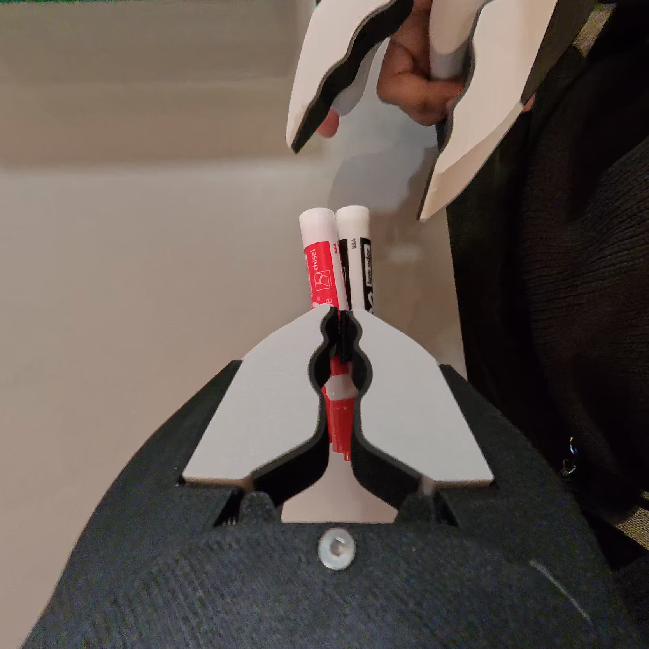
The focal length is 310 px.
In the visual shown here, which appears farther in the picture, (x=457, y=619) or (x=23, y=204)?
(x=23, y=204)

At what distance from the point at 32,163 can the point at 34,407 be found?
0.622 feet

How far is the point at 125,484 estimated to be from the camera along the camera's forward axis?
0.211 feet

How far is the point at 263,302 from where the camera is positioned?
25.0cm

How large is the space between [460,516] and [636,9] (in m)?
0.463

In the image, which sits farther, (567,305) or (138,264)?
(138,264)

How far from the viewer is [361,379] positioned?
100mm

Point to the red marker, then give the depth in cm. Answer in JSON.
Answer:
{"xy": [319, 261], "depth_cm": 15.2}

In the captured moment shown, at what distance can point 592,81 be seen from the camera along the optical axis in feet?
0.851

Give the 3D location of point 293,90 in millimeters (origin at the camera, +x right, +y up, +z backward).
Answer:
(-13, 107, -150)

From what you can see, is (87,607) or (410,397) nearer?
(87,607)

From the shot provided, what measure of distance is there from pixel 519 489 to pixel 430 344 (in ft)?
0.621

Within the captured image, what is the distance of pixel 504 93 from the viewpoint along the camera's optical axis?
12.5 cm

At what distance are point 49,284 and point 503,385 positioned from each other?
0.396 m

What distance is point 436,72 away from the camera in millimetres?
177

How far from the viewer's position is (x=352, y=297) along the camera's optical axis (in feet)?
0.522

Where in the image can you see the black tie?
[343, 337]

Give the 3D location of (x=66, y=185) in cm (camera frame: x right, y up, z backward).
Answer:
(-20.0, 10.8, -26.3)

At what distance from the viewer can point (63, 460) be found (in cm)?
24.4
